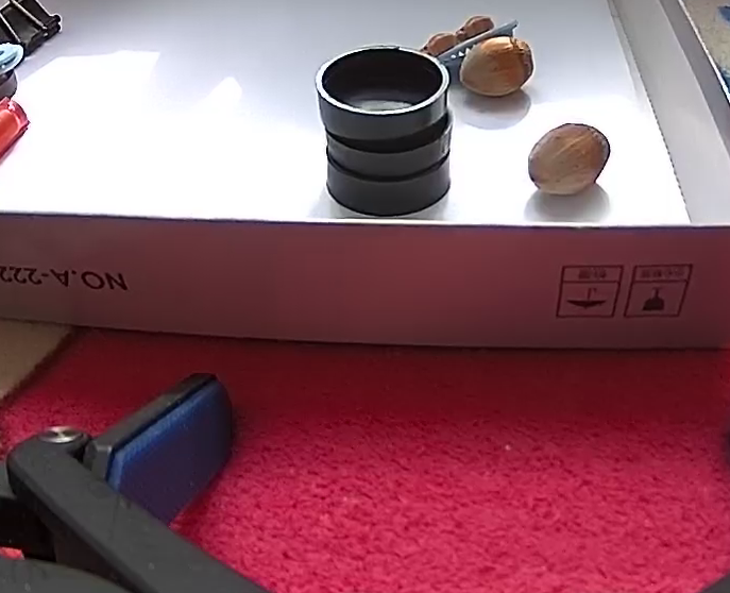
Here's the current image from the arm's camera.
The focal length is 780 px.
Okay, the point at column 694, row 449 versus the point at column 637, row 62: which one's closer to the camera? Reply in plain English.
The point at column 694, row 449 is nearer the lens.
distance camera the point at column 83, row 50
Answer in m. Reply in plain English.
It's about 0.281 m away.
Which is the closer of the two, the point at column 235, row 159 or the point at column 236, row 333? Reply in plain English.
It's the point at column 236, row 333.
